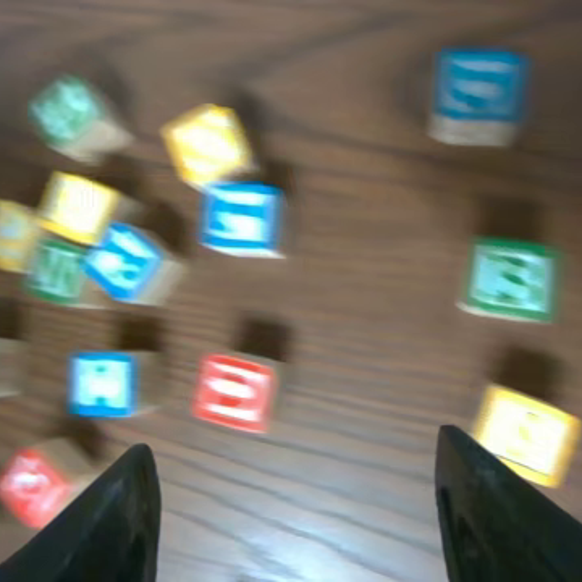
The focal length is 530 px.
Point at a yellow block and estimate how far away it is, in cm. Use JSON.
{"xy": [4, 233], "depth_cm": 27.3}
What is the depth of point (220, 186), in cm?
24.6
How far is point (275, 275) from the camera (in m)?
0.268
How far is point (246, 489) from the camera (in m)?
0.263
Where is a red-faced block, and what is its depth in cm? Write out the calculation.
Position in the image: (238, 388)
Edges: (200, 382), (274, 399)
Size in pixels = √((274 - 200)² + (399 - 382)²) = 76 px
Actual size ≈ 3.5 cm
Distance = focal length · actual size / size in pixels = 530 · 3.5 / 76 = 24.4 cm
